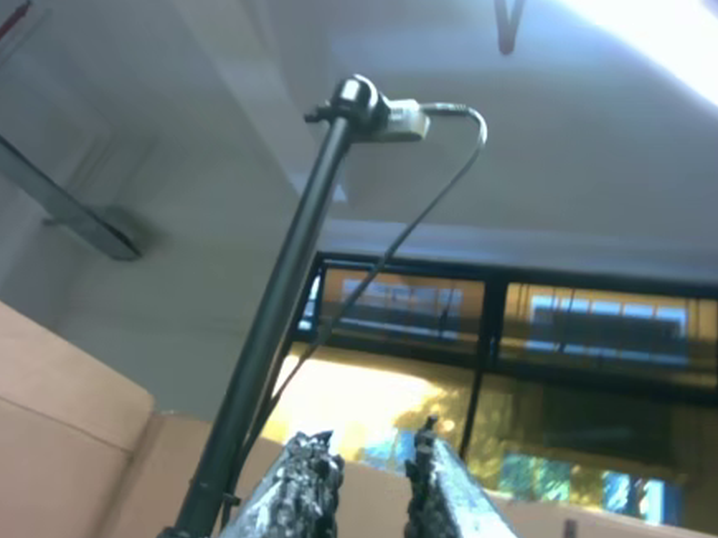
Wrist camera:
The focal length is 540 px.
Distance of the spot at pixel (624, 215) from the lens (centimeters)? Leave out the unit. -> 265.2
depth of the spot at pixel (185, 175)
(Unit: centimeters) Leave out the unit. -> 382.5
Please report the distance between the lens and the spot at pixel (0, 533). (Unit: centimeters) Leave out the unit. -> 103.5
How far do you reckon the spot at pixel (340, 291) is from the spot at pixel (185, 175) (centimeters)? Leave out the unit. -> 139.5
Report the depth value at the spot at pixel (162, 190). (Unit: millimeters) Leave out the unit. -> 3832
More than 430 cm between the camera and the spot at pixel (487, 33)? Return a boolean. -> False
